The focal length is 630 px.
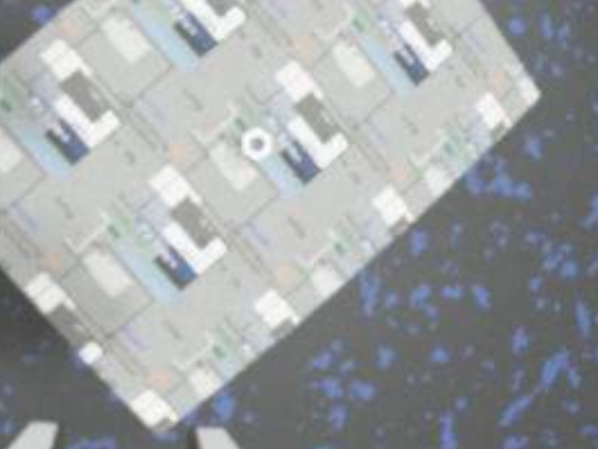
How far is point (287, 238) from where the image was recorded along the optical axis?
24.0cm

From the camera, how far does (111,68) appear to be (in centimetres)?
21.5

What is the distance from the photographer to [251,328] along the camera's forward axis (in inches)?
9.48

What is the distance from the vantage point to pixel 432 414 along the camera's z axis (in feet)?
0.95

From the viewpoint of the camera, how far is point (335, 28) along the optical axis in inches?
9.28

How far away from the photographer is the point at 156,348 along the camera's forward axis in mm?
232

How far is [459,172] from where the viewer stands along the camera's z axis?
0.26m

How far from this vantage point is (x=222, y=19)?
22.4cm
